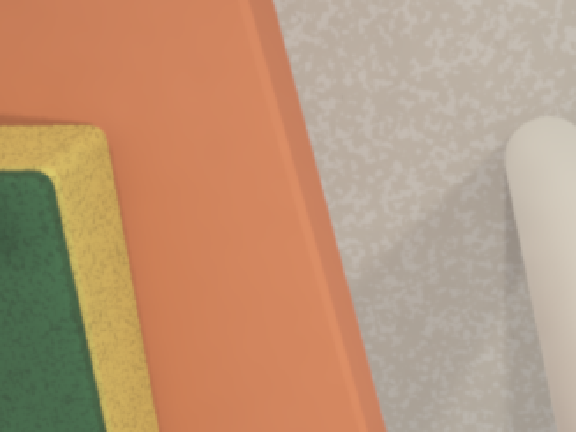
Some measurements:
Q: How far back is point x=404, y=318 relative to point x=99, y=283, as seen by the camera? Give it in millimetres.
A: 800
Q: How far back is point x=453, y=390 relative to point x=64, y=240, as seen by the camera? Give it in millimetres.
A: 850
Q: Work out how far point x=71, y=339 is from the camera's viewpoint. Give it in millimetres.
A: 197
